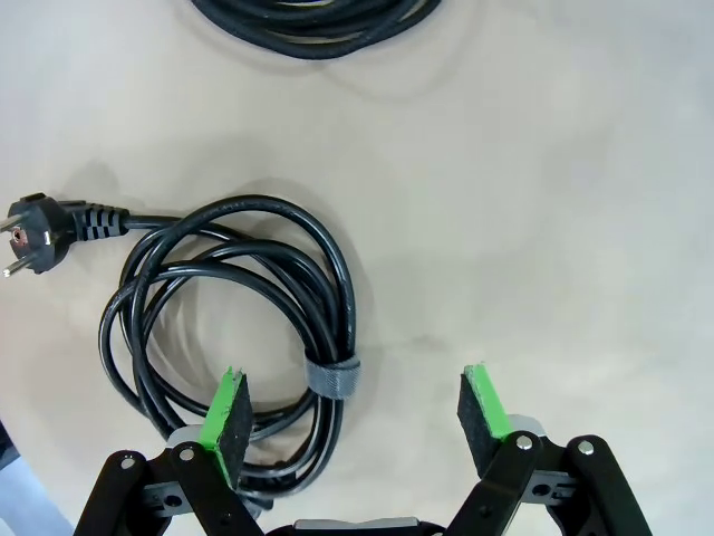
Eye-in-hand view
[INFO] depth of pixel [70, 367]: 0.18 m
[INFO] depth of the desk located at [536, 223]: 0.15 m
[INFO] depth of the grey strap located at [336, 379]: 0.15 m
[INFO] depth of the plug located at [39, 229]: 0.13 m
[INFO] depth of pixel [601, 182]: 0.15 m
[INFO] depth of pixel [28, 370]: 0.19 m
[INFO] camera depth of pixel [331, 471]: 0.19 m
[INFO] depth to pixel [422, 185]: 0.15 m
